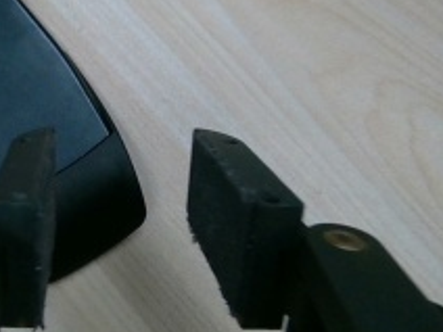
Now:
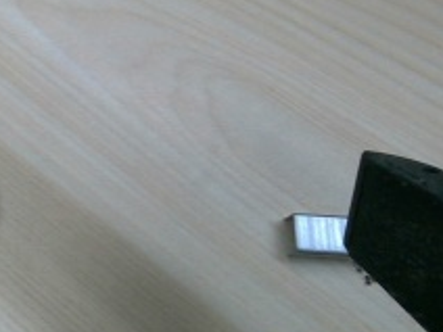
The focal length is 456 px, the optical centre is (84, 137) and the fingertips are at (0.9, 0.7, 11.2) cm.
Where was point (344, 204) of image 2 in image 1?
out of view
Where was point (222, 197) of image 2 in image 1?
[415, 246]
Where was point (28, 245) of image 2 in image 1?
[183, 253]
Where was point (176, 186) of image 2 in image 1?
[363, 222]
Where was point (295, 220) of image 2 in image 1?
out of view
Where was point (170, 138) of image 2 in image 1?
[362, 166]
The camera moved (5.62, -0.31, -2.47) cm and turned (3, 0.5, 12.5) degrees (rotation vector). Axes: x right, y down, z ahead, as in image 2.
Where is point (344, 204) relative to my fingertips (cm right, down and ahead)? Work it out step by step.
In image 1: out of view, so can't triangulate
Estimated depth ≈ 15.7 cm
Right of the camera = (x - centre x) * depth / focal length = (344 - 84) * 15.7 / 456 = 9.0 cm
Down from the camera = (y - centre y) * depth / focal length = (204 - 137) * 15.7 / 456 = 2.3 cm
Offset = (right, down, depth) - fingertips = (9.0, 2.3, 15.7) - (0.9, 0.7, 11.2) = (8.1, 1.6, 4.5) cm
Would closing now pinch that exact spot? no
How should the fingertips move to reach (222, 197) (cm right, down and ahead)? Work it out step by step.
In image 1: (415, 246)
Lens distortion: small
Corrected for the turn = (415, 246) rotated by (-3, -0.5, -12.5) degrees = (430, 196)
Parallax in x = 430 - 222 = 208 px
Pixels from centre = 430 - 84 = 346 px
Depth = (focal length * move right - pixels from centre * move ahead) / parallax = (456 * 5.62 - 346 * (-2.47)) / 208 = (2562.72 - (-854.62)) / 208 = 3417.34 / 208 = 16.4 cm
Right of the camera = (x - centre x) * depth / focal length = (222 - 84) * 16.4 / 456 = 5.0 cm
Down from the camera = (y - centre y) * depth / focal length = (197 - 137) * 16.4 / 456 = 2.2 cm
Offset = (right, down, depth) - fingertips = (5.0, 2.2, 16.4) - (0.9, 0.7, 11.2) = (4.1, 1.5, 5.2) cm
Would closing now pinch that exact spot? no
